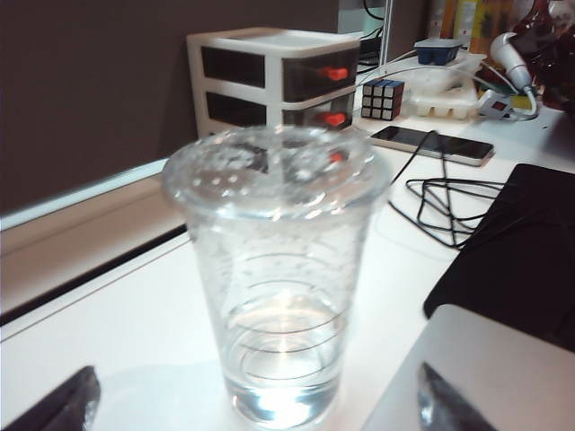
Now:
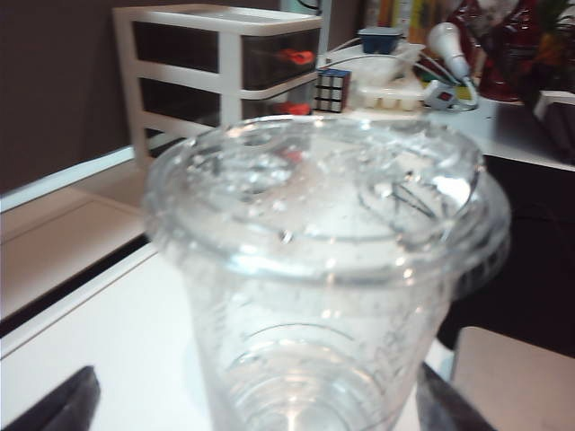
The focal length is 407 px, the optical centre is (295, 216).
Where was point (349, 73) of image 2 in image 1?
[403, 83]
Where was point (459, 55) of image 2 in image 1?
[520, 65]
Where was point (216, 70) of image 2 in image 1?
[263, 86]
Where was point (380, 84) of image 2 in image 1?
[433, 94]
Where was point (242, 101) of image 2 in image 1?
[282, 111]
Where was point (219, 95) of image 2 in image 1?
[265, 106]
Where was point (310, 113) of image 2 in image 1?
[350, 121]
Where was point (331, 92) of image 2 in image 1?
[382, 101]
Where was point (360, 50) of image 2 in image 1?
[416, 61]
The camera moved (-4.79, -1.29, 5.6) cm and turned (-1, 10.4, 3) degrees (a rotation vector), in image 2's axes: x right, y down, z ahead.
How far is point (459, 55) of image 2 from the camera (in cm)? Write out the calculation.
Match in image 1: (520, 65)
Lens distortion: small
Without the rotation = (520, 65) rotated by (1, -10.4, -3) degrees = (425, 60)
Shift in x = 425 − 459 = -34 px
Pixels from centre = 425 − 295 = 130 px
Depth = (focal length × move right − pixels from centre × move ahead) / shift = (407 × (-4.79) − 130 × 5.6) / (-34) = (-1949.53 − 728) / (-34) = -2677.53 / (-34) = 78.8 cm
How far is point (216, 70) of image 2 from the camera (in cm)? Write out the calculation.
Match in image 1: (263, 86)
Lens distortion: small
Without the rotation = (263, 86) rotated by (1, -10.4, -3) degrees = (179, 78)
Shift in x = 179 − 216 = -37 px
Pixels from centre = 179 − 295 = -116 px
Depth = (focal length × move right − pixels from centre × move ahead) / shift = (407 × (-4.79) − (-116) × 5.6) / (-37) = (-1949.53 − (-649.6)) / (-37) = -1299.93 / (-37) = 35.1 cm
